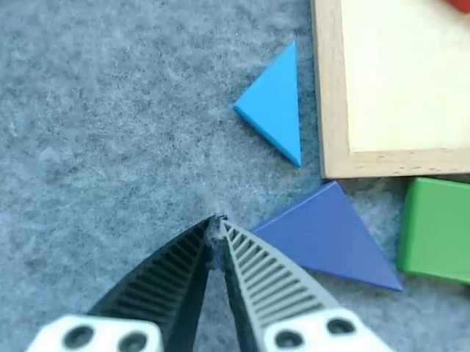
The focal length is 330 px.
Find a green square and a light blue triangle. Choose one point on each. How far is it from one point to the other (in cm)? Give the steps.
Green square: at (437, 229), depth ≈ 11.4 cm
Light blue triangle: at (275, 106), depth ≈ 11.9 cm
Offset in the image plane ≈ 7.0 cm
Depth offset = 11.9 − 11.4 = 0.5 cm
Distance = √(offset in the image plane² + depth offset²) = √(7.0² + 0.5²) = 7.0 cm
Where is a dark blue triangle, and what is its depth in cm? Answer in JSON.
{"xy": [327, 235], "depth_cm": 11.4}
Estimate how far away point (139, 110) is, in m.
0.13
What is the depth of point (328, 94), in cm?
11.9
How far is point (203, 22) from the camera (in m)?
0.13
